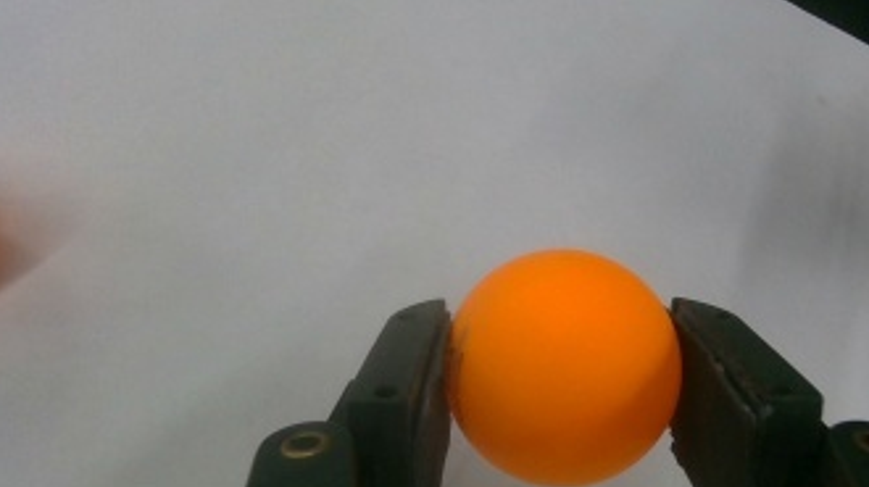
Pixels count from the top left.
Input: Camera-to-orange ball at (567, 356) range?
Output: approximately 2.9 inches
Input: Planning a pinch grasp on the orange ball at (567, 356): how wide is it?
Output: approximately 1.3 inches
